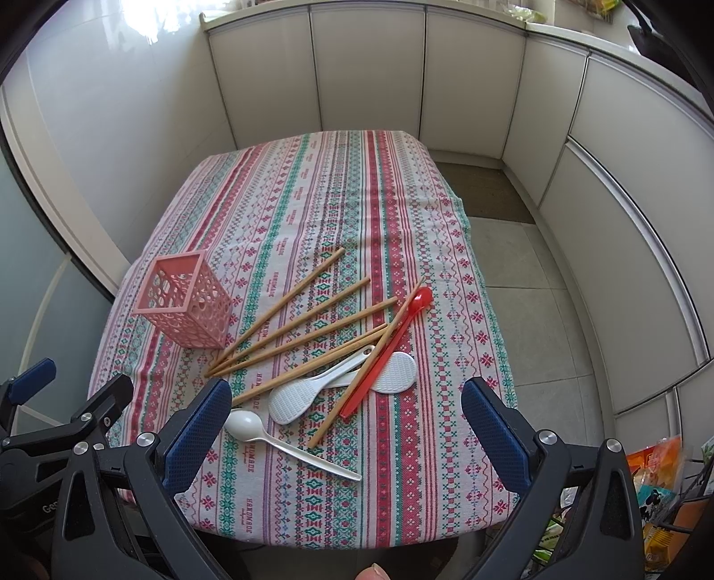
The camera sees the striped tablecloth seen at <383, 481> at a depth of 224 mm.
The distance between the camera and the pink perforated square holder seen at <187, 307> comes out to 225 mm.
Depth comparison of the white spoon seen at <250, 423> and the long red spoon seen at <388, 348>: the farther is the long red spoon.
Looking through the camera, the spot at <328, 408> is about 270 mm away.
In this image, the depth of the spot at <512, 178> is roughly 975 mm.
